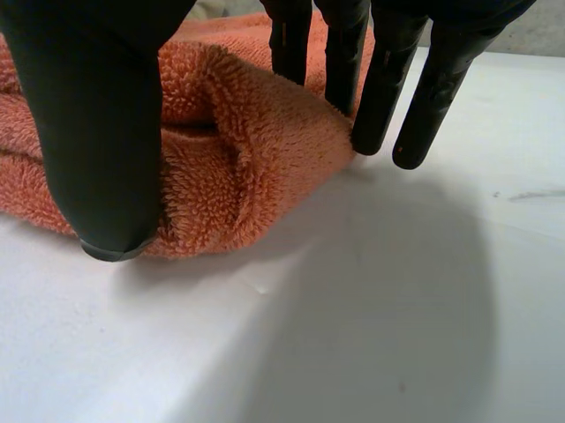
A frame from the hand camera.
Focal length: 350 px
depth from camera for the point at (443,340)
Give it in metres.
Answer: 0.094 m
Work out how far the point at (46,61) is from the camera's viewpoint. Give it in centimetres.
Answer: 6.4 cm
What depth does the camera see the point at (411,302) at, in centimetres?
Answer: 10.5 cm
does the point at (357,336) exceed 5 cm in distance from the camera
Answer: Yep
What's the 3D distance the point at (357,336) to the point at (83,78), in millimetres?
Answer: 89 mm
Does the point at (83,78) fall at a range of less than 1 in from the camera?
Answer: Nope
